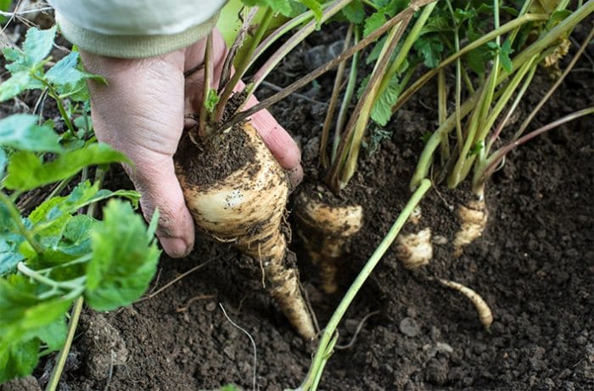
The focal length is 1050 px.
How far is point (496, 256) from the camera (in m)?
0.814
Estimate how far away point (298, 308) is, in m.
0.818
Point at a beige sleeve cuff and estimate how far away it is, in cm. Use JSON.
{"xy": [132, 41], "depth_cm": 61.6}
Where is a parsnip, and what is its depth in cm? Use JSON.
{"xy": [252, 221], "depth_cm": 73.6}
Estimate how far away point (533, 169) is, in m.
0.819
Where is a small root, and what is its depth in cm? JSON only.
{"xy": [470, 225], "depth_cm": 79.9}
